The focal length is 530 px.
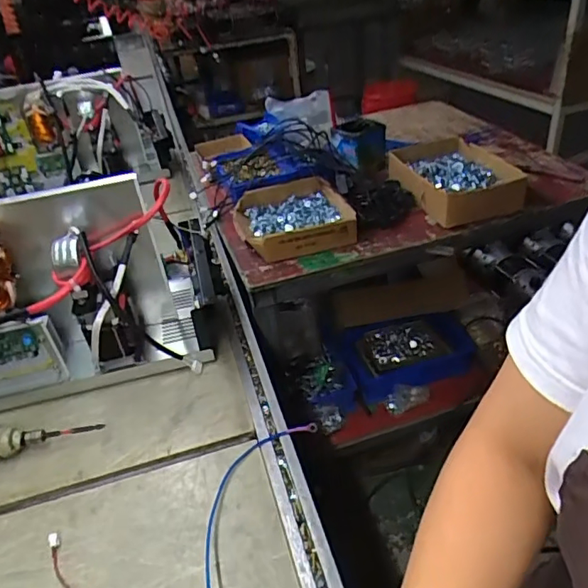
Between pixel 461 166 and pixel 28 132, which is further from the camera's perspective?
pixel 28 132

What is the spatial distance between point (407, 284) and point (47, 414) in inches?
36.31

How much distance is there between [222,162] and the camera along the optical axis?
3.782ft

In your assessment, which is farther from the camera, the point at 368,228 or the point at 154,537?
the point at 368,228

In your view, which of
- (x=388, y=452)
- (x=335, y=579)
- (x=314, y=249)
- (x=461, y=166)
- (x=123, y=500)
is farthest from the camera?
(x=388, y=452)

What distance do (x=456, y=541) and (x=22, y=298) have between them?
2.356 ft

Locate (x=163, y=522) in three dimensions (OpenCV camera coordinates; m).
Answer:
(-0.145, 0.254, 0.588)

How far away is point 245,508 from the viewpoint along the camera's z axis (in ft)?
1.94

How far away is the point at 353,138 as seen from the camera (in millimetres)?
1136

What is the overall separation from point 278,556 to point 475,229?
0.67 m

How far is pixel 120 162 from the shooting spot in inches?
52.81

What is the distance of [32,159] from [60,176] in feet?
0.23

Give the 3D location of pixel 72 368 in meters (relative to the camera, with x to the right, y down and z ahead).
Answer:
(-0.363, 0.121, 0.862)

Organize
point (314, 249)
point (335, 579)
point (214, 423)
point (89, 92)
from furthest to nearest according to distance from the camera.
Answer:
point (89, 92) > point (314, 249) > point (214, 423) > point (335, 579)

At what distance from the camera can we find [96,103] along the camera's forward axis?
1235 millimetres

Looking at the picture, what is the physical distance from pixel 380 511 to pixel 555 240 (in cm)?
94.0

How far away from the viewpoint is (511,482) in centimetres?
33.0

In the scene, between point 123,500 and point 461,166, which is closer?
point 123,500

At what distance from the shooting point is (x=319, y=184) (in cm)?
108.3

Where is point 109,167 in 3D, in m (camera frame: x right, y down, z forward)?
(-0.470, -0.324, 1.347)

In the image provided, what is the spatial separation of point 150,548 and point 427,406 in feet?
2.66

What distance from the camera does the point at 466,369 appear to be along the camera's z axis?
1287 millimetres

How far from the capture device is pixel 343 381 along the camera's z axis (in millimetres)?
1263
